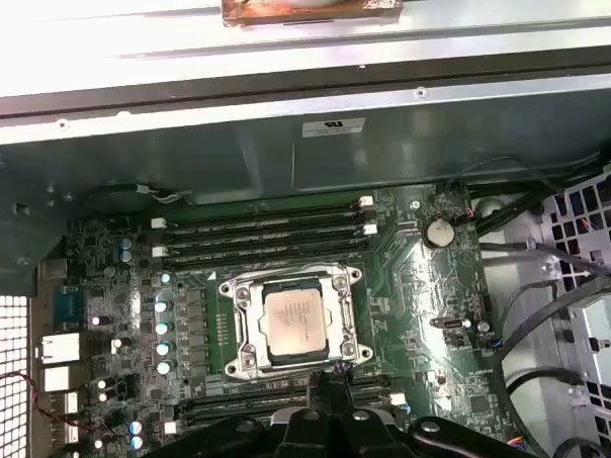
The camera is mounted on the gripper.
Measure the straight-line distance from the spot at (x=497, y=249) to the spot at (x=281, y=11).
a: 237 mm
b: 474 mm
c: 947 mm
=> a
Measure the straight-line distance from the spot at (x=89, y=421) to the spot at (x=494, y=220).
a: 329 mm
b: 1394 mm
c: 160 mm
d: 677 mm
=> a
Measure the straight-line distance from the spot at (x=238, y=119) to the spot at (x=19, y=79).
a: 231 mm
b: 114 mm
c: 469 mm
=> b
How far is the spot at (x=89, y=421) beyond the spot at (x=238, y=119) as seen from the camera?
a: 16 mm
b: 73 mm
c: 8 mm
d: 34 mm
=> b
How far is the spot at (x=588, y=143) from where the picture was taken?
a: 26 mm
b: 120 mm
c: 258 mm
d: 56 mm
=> c
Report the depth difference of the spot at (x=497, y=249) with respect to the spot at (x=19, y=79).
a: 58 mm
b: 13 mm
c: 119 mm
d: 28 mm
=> c
